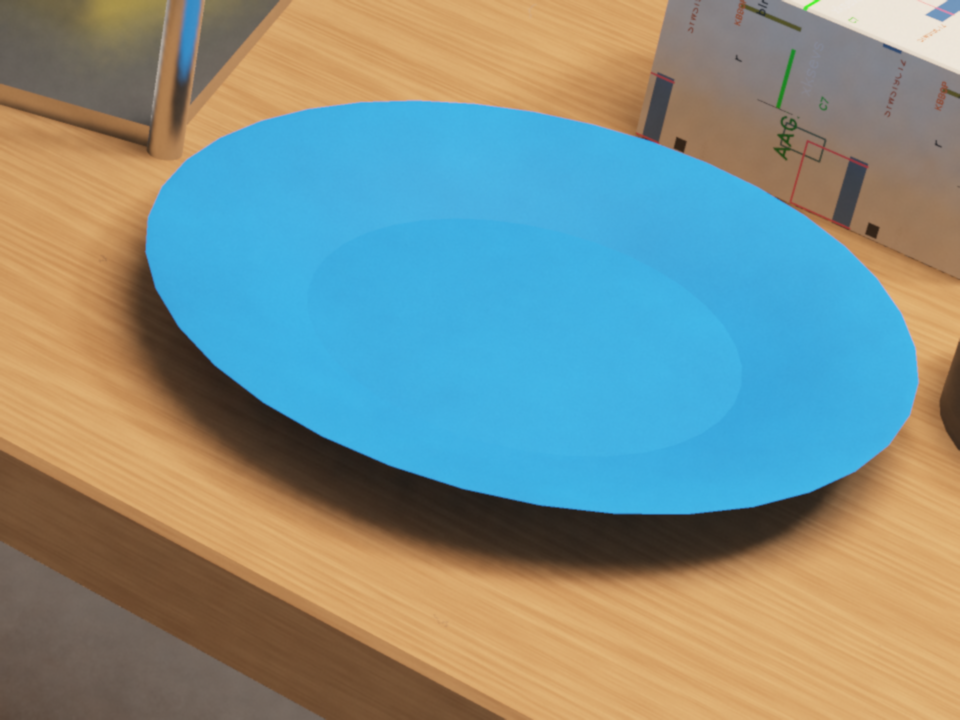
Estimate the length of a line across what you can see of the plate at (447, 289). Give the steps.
True span: about 21.2 cm
Endpoints: (147, 225), (916, 389)
Apparent span = sqrt((916 - 147)^2 + (389 - 225)^2) = 786 px
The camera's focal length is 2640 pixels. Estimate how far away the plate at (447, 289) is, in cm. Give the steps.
Depth = focal length * true span / apparent span = 2640 * 21.2 / 786 = 71.2 cm
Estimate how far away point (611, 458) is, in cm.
68.2
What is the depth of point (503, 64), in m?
0.89
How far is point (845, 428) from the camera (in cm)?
69.6
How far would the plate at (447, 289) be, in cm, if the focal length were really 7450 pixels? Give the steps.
Depth = focal length * true span / apparent span = 7450 * 21.2 / 786 = 200.9 cm
